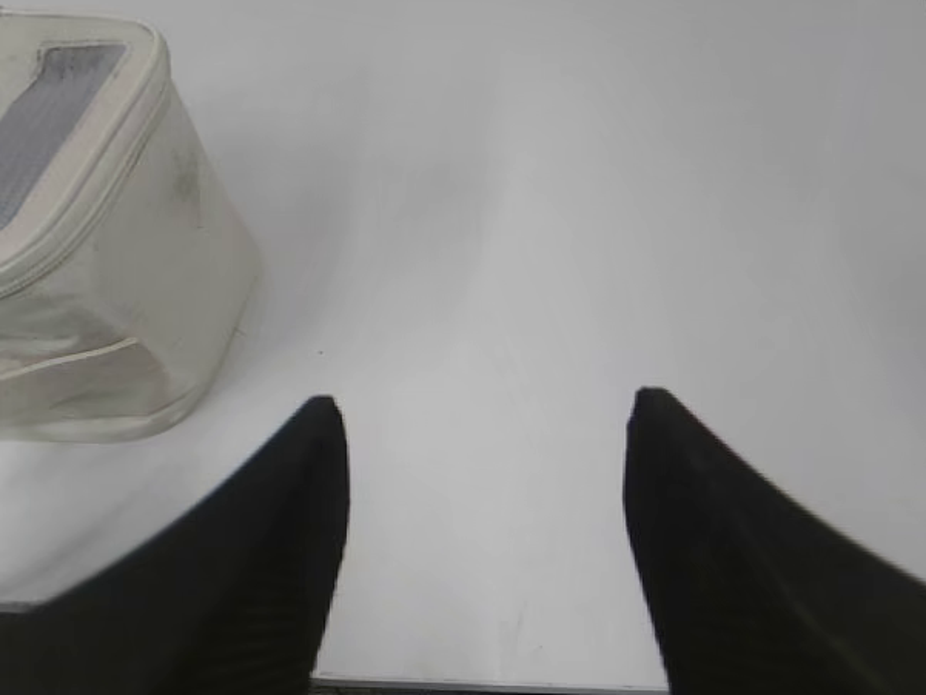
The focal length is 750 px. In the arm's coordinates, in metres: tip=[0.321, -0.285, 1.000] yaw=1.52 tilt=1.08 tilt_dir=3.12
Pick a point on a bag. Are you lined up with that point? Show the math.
Bag: at (124, 262)
Where the gripper would land if lowered vertically: below the picture
Error right in the picture ~ -0.143 m
Error up in the picture ~ 0.140 m
Picture right, in the arm's axes = (cos(yaw), sin(yaw)) = (cos(1.52), sin(1.52)) = (0.051, 0.999)
Picture up, in the arm's axes = (-sin(yaw), cos(yaw)) = (-0.999, 0.051)
Move = error right * picture right + error up * picture up = -0.143 * (0.051, 0.999) + 0.140 * (-0.999, 0.051) = (-0.147, -0.136) m
New position = tip + move = (0.321, -0.285) + (-0.147, -0.136) = (0.174, -0.421) m
Length of the move = sqrt((-0.147)**2 + (-0.136)**2) = 0.200 m
Lined up (within 0.02 m)? 0.200 >= 0.02, so no
